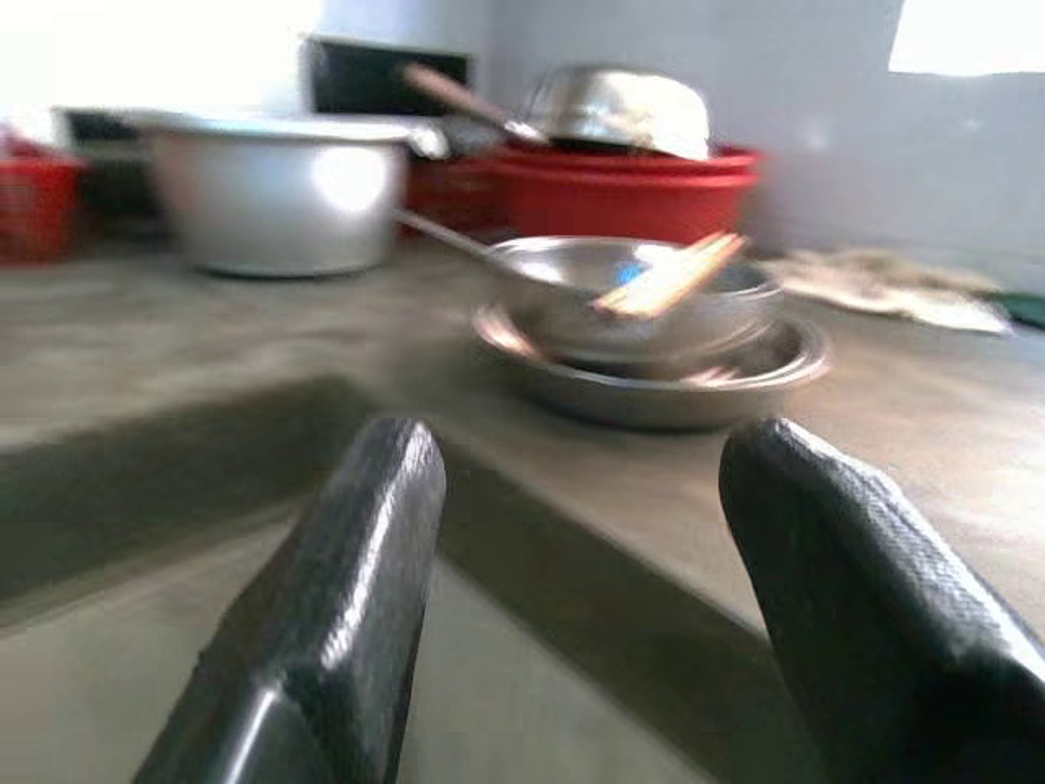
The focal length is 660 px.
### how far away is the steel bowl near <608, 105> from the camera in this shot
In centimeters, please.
60.6 cm

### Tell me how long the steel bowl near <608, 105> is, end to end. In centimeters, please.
17.3 cm

